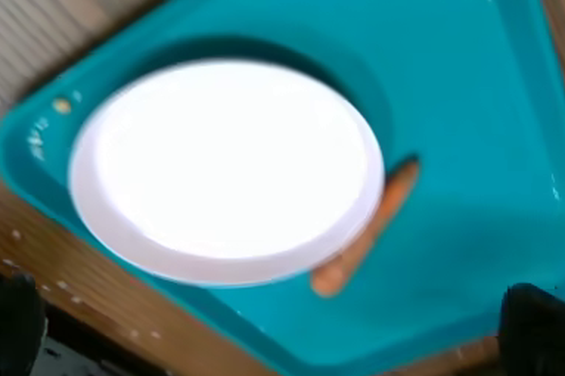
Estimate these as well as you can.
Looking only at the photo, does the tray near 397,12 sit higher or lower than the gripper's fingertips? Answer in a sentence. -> The tray near 397,12 is higher in the photo.
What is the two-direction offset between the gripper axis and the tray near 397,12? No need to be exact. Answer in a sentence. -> The planar move that aligns the end effector with the tray near 397,12 is 65 mm to the right and 18 mm up.
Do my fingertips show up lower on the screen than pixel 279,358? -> No.
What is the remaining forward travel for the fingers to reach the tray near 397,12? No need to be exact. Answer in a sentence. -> Along the gripper's pointing direction, the tray near 397,12 lies ahead of the fingertips by 181 mm.
